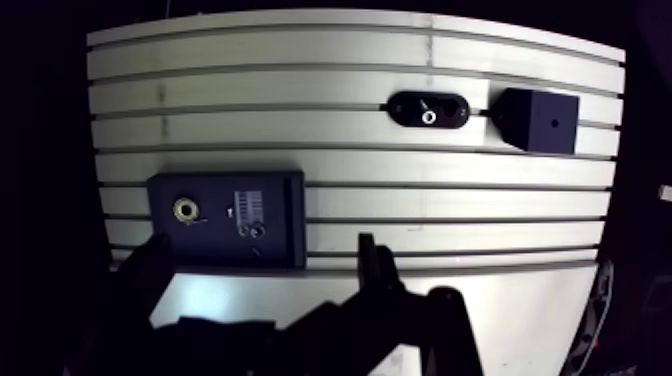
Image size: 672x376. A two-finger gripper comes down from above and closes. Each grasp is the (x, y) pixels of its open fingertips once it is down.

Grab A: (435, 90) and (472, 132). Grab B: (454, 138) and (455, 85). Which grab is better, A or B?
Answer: B

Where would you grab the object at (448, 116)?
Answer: [[452, 134], [454, 89]]

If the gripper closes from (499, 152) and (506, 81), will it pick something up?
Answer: No

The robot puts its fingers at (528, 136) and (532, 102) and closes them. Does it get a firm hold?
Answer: No

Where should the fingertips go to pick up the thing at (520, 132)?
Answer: [[533, 154], [539, 85]]

